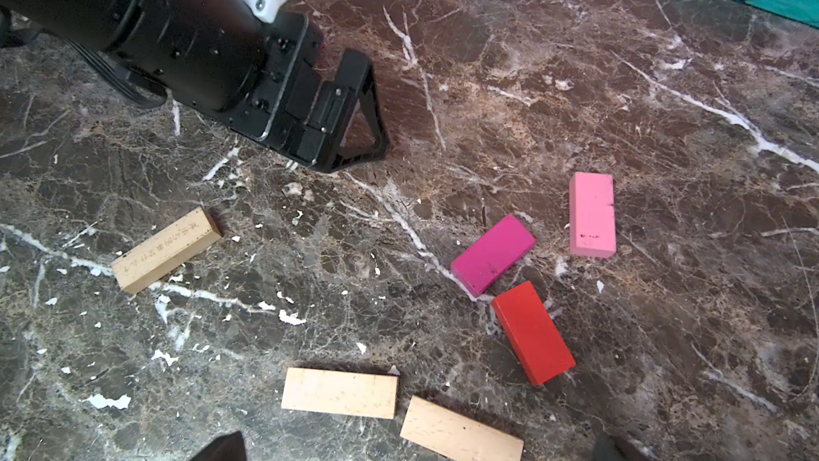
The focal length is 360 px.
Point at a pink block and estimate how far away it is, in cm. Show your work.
Location: (495, 252)
Opposite edges: (462, 282), (523, 226)
Size in the image = sqrt((523 - 462)^2 + (282 - 226)^2) = 83 px
Physical size ≈ 6.2 cm
Distance = focal length * physical size / size in the image = 360 * 6.2 / 83 = 26.9 cm
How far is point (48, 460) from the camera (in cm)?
24.1
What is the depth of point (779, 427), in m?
0.235
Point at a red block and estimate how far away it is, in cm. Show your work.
Location: (537, 342)
Opposite edges: (512, 344), (552, 322)
Size in the image = sqrt((552 - 512)^2 + (344 - 322)^2) = 46 px
Physical size ≈ 3.2 cm
Distance = focal length * physical size / size in the image = 360 * 3.2 / 46 = 25.0 cm
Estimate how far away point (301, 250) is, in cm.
28.4
